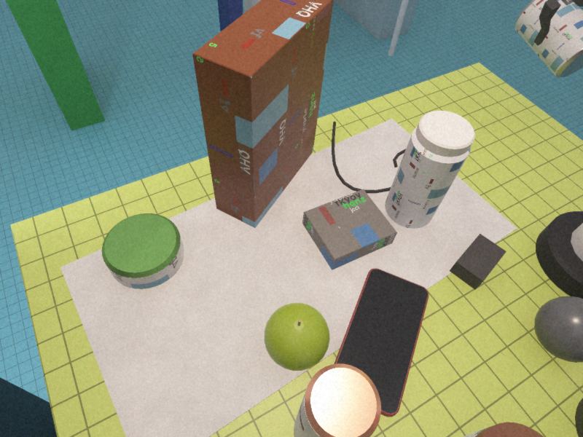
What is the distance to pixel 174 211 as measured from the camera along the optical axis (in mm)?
527

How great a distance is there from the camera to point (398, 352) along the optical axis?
426 millimetres

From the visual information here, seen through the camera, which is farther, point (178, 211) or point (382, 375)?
point (178, 211)

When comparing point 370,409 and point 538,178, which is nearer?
point 370,409

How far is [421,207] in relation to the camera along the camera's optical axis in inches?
19.15

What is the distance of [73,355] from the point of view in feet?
1.364

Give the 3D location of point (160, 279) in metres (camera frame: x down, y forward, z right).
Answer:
(0.067, 0.453, -0.145)

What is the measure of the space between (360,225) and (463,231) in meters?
0.144

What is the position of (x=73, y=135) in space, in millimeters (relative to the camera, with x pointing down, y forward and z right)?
(-318, 1575, -839)

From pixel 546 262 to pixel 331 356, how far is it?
28.9 cm

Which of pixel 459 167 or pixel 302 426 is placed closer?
pixel 302 426

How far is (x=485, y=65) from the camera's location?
2.004m

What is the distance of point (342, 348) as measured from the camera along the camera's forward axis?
425mm

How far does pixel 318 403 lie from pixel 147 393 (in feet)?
0.667

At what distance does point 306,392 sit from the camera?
284 mm

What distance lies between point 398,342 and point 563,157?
1.388 feet

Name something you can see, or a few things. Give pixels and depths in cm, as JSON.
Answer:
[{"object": "box", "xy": [261, 100], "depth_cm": 37.4}, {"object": "phone", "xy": [385, 334], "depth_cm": 43.7}, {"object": "can", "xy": [143, 250], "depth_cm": 44.9}, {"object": "jar", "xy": [428, 167], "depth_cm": 43.6}]

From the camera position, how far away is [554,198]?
57.6 centimetres
